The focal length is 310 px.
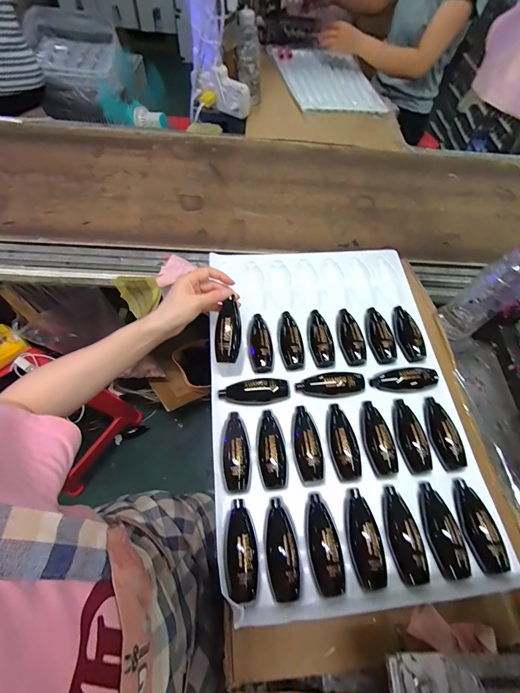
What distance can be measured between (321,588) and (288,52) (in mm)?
1529

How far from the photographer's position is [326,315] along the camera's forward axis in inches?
21.31

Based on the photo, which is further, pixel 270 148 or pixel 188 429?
pixel 188 429

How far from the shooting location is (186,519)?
545mm

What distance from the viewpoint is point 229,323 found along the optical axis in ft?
1.446

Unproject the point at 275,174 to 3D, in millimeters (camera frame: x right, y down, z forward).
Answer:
(41, -474, 844)

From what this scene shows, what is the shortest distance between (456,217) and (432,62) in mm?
666

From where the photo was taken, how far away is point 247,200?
0.787m

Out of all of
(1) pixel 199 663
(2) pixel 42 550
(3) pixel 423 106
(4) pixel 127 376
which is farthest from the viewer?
(3) pixel 423 106

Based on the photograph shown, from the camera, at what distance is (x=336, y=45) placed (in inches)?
41.75

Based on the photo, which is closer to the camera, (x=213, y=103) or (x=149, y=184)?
(x=149, y=184)

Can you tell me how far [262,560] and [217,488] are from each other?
0.099 m

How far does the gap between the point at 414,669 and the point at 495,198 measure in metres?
1.048

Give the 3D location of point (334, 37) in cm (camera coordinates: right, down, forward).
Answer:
(25.2, -104.5, 103.8)

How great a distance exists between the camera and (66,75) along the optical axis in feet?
5.253

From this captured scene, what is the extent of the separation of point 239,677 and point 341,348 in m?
0.429

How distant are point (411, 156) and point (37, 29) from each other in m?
2.111

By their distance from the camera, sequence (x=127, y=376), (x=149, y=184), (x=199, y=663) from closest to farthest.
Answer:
1. (x=199, y=663)
2. (x=149, y=184)
3. (x=127, y=376)

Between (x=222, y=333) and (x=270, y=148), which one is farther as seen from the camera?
(x=270, y=148)

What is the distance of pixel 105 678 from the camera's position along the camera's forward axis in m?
0.197

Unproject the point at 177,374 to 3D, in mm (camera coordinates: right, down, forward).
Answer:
(-323, 108, 1197)

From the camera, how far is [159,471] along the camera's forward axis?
1231mm

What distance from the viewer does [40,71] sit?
1.301 metres
